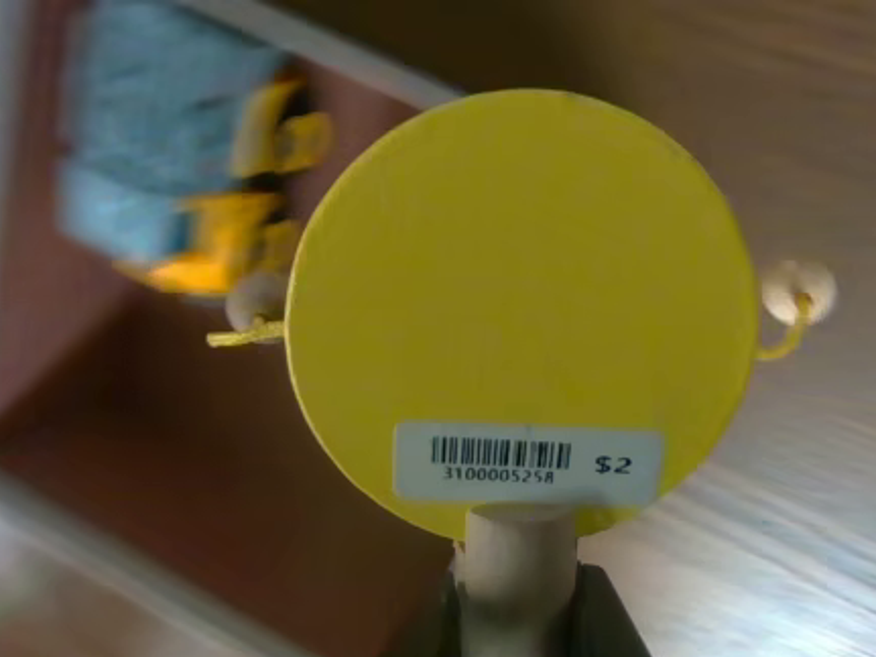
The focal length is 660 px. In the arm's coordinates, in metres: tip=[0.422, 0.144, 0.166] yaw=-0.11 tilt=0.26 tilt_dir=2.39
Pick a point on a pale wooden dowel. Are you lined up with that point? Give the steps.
Pale wooden dowel: pixel (517, 560)
Spot straight below the gripper: (494, 605)
Error right in the picture ≈ 0.007 m
Error up in the picture ≈ 0.020 m
Picture right, in the arm's axes = (cos(yaw), sin(yaw)) = (cos(-0.11), sin(-0.11)) = (0.994, -0.110)
Picture up, in the arm's axes = (-sin(yaw), cos(yaw)) = (0.110, 0.994)
Move = error right × picture right + error up × picture up = 0.007 × (0.994, -0.110) + 0.020 × (0.110, 0.994) = (0.009, 0.019) m
New position = tip + move = (0.422, 0.144) + (0.009, 0.019) = (0.431, 0.163) m
Distance to move = √(0.009² + 0.019²) = 0.021 m
Lined up (within 0.02 m)? 0.021 ≥ 0.02, so no
